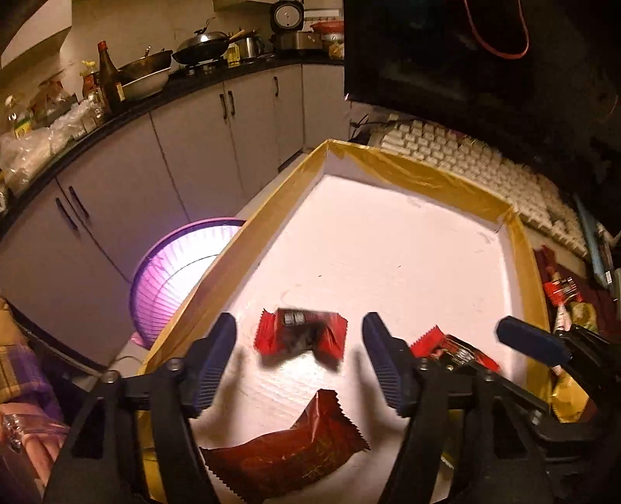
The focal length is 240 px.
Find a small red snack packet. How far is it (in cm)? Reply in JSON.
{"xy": [301, 335], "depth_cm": 12.5}
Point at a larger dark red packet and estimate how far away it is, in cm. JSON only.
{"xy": [288, 458], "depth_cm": 7.0}
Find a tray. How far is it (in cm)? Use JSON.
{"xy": [388, 240], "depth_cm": 19.6}
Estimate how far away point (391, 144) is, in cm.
26.3
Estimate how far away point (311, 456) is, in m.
0.072
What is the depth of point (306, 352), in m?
0.137
